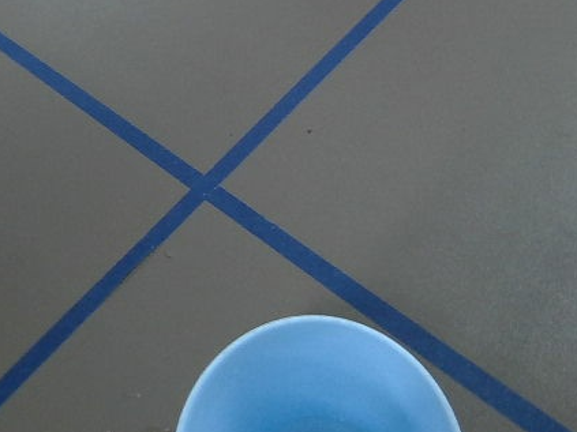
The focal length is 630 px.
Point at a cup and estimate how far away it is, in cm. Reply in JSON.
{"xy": [313, 406], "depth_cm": 22.5}
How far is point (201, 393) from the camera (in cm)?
18.7
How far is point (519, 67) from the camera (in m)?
0.318
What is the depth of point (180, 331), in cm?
27.4
